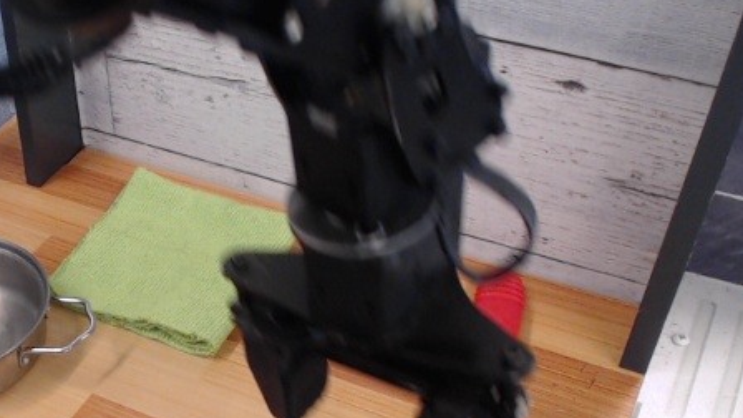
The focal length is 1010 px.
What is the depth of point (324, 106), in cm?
24.1
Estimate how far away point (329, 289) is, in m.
0.287
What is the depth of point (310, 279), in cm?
28.9
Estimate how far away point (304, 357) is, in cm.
34.5
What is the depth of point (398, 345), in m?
0.293
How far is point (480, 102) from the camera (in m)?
0.243
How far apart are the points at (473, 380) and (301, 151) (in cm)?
8.9
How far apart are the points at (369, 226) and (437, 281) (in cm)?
5.8
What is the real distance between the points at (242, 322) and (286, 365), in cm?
2.2
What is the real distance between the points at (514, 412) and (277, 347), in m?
0.076
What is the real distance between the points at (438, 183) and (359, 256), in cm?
2.7
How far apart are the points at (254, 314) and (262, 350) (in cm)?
1.2
